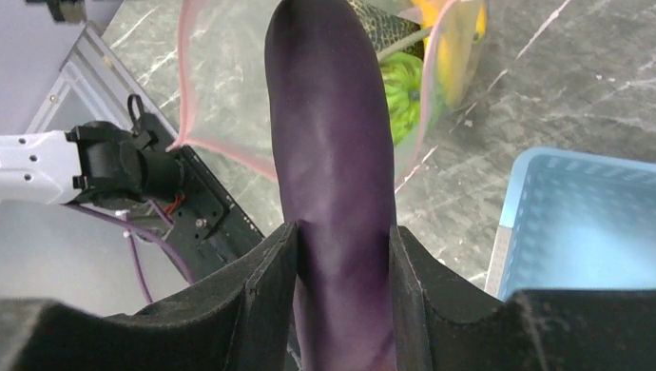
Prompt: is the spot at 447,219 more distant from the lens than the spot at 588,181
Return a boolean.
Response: true

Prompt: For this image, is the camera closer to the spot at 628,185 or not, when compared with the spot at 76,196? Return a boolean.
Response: true

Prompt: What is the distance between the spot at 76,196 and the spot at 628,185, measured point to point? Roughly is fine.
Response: 521 millimeters

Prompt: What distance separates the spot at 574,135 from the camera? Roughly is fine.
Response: 360 millimeters

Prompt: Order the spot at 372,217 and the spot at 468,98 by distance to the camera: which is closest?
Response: the spot at 372,217

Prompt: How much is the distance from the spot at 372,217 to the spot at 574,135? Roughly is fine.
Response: 306 millimeters

